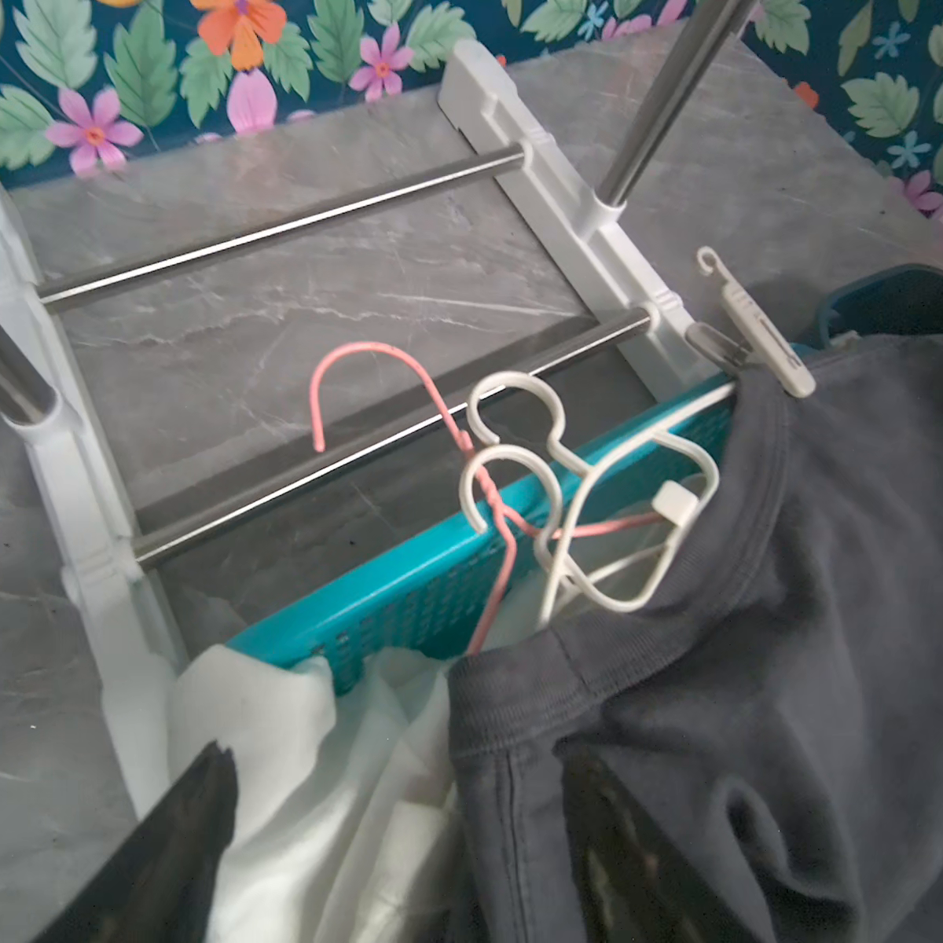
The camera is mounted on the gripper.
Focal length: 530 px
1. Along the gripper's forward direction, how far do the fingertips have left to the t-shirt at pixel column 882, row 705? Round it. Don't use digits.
six centimetres
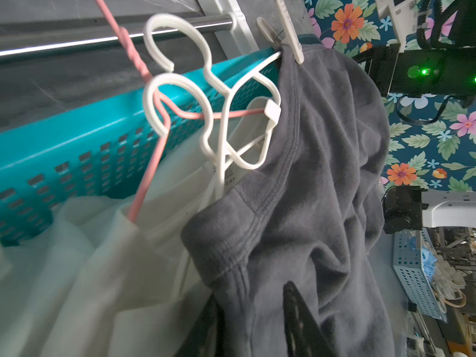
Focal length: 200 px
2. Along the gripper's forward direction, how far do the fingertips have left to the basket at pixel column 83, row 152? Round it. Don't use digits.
three centimetres
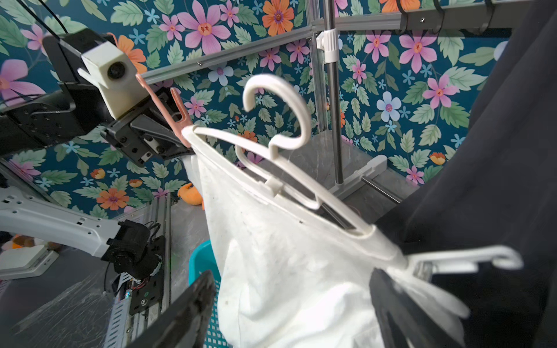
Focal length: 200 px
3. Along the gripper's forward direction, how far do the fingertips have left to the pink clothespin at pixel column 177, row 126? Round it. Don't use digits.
fifteen centimetres
